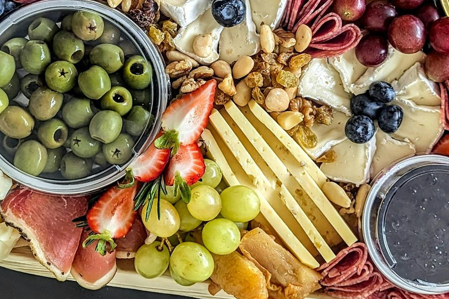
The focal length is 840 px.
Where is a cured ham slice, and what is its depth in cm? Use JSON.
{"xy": [46, 226], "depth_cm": 42.6}
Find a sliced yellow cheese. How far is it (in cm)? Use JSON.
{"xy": [277, 171], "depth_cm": 43.0}
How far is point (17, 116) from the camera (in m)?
0.406
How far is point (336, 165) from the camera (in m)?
0.441
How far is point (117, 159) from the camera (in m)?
0.417
